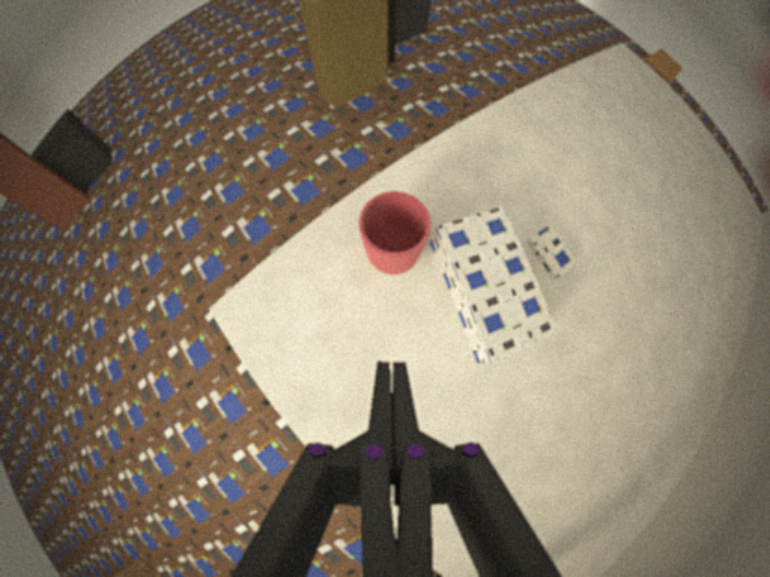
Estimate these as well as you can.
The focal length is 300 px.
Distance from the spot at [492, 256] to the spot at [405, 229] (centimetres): 15.1
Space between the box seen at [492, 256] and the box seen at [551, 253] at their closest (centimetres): 5.2
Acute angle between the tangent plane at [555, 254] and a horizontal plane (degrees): 0
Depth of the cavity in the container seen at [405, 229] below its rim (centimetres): 9.8
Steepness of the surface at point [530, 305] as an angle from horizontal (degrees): 0
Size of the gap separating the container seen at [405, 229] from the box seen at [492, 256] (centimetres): 1.3
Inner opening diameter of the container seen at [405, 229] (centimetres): 8.5
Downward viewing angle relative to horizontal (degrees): 77
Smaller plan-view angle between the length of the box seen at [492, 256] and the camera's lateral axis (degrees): 70
